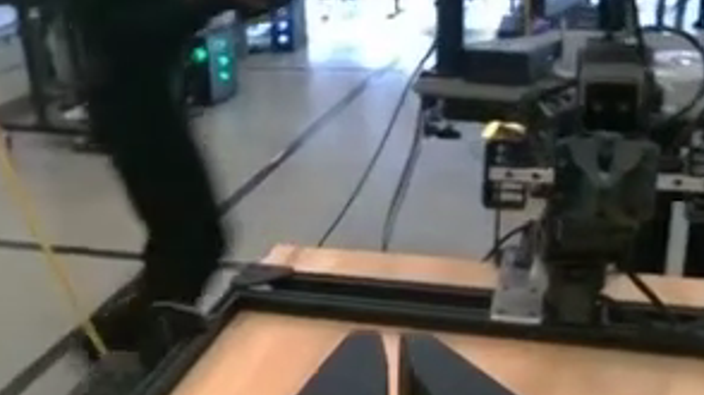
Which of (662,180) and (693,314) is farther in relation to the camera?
(693,314)

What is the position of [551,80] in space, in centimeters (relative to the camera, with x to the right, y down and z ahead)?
(31.4, -18.3, 124.6)

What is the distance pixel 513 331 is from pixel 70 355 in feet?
5.927

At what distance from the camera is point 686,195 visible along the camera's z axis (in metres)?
0.595

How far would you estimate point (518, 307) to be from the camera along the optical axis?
2.613 ft

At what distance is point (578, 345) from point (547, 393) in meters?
0.094

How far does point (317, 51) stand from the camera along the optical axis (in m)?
5.775

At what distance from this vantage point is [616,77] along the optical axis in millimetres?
604

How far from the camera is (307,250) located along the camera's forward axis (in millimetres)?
988

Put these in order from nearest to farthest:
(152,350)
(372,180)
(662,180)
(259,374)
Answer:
(662,180) < (259,374) < (152,350) < (372,180)

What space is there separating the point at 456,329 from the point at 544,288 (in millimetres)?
100

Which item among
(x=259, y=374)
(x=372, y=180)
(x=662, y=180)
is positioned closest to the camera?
(x=662, y=180)

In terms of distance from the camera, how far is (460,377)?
3.50 inches

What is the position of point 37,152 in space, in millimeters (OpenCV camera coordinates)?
(-1692, -241, 4110)

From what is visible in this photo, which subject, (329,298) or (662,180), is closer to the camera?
(662,180)

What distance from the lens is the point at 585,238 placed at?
2.439ft

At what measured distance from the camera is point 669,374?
71.4cm

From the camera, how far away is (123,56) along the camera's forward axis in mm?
1543

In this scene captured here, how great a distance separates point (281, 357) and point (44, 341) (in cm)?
179.5

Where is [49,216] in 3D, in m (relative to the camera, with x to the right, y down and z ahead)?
(-1.296, 0.084, 3.262)

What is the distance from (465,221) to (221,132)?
5.915 feet

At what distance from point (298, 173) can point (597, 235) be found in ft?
9.631

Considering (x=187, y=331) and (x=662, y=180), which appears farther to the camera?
(x=187, y=331)
